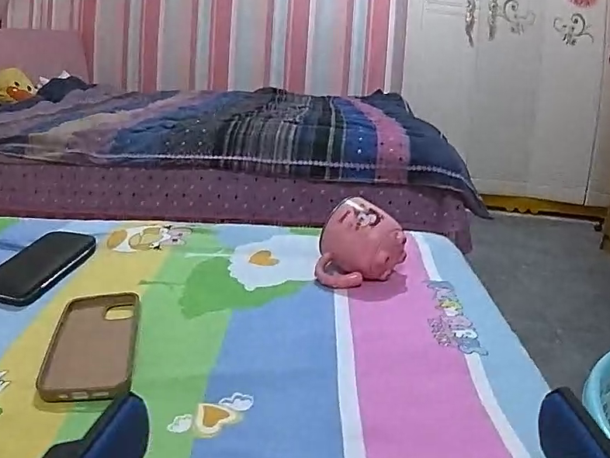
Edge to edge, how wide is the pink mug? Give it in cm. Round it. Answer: 8
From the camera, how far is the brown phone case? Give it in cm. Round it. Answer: 33
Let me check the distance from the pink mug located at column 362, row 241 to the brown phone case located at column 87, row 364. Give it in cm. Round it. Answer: 29
